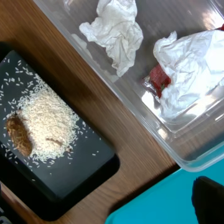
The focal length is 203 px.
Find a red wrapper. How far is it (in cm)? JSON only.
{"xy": [159, 78], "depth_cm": 27.6}
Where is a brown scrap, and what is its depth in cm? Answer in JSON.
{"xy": [20, 135], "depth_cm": 34.5}
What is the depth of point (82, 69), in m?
0.325
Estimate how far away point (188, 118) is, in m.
0.318
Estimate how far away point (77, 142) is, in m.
0.353
